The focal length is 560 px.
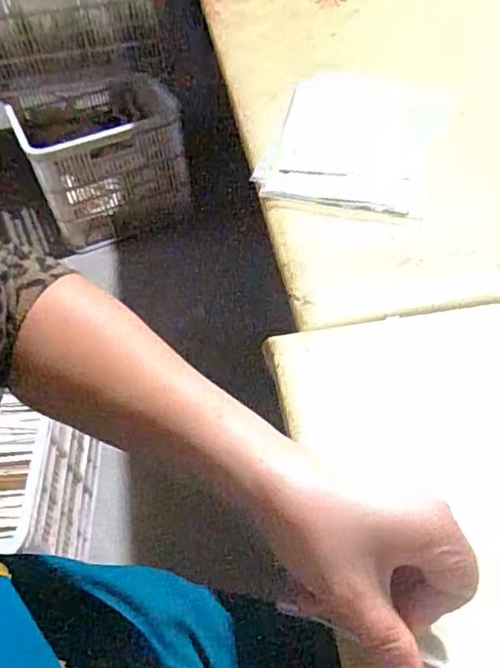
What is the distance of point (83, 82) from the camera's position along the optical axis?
1.686m

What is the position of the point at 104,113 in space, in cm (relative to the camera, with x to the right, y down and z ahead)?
(-41.7, -62.8, 171.8)

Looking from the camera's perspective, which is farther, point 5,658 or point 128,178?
point 128,178

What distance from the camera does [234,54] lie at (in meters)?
0.781

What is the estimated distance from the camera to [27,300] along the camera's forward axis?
1.068ft

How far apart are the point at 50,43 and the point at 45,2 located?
0.299 ft

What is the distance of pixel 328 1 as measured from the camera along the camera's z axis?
2.850ft

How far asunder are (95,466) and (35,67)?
118.5 cm

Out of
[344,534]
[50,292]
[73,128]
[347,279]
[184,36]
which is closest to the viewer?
[344,534]

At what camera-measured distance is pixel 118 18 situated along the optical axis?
1541 mm

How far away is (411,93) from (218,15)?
0.334 meters

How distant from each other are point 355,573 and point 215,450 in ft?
0.293

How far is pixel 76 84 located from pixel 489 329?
5.233 feet

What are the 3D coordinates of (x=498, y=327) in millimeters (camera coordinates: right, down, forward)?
(191, -4, 422)

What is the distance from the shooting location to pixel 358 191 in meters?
0.567

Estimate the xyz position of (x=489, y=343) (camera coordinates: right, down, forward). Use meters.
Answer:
(0.181, 0.008, 0.414)

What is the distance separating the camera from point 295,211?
0.540 meters

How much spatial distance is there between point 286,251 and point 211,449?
269 mm

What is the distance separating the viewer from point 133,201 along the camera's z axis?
5.061 ft

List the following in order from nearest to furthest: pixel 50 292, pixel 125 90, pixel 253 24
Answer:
1. pixel 50 292
2. pixel 253 24
3. pixel 125 90

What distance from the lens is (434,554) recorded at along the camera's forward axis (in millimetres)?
248

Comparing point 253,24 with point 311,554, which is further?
point 253,24

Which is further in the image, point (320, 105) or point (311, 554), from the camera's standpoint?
point (320, 105)
